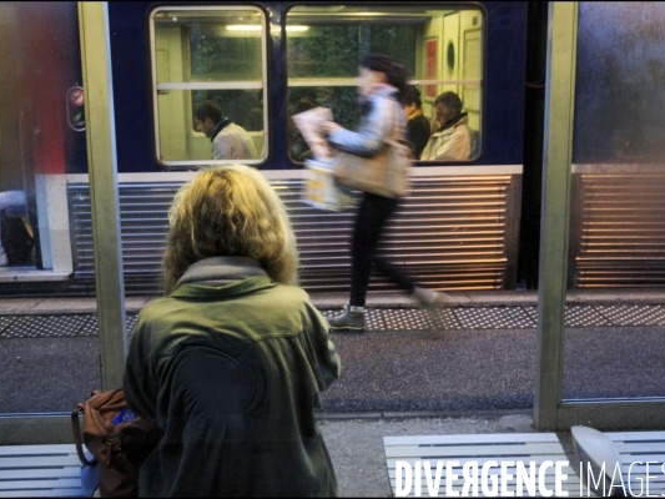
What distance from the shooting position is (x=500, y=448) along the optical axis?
128 inches

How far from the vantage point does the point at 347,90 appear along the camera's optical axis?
4.75m

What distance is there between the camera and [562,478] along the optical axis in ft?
9.94

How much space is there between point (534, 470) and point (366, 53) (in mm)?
2672

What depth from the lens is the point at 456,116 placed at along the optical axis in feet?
16.4

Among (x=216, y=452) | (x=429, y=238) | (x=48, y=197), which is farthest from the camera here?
(x=429, y=238)

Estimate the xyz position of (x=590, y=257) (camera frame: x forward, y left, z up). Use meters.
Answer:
(3.73, -1.20, -0.04)

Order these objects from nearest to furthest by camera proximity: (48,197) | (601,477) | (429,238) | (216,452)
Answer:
(216,452) → (601,477) → (48,197) → (429,238)

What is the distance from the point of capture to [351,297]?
4.71 m

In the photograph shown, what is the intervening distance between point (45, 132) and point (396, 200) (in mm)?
1947

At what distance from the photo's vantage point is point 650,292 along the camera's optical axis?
387 cm

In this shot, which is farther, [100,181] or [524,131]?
[524,131]

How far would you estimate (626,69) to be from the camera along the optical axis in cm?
344

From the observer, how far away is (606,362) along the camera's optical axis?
3652 mm

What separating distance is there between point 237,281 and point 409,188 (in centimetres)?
304

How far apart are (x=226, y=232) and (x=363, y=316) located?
288 cm

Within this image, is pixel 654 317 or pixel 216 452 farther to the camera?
pixel 654 317

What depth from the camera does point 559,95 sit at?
331cm

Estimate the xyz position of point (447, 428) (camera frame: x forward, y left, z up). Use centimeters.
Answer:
(373, -53, -83)

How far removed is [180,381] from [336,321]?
114 inches

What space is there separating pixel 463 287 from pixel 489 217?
47 centimetres

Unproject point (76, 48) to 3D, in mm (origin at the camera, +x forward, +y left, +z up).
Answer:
(3261, 1024, 807)

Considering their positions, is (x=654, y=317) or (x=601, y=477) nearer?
(x=601, y=477)
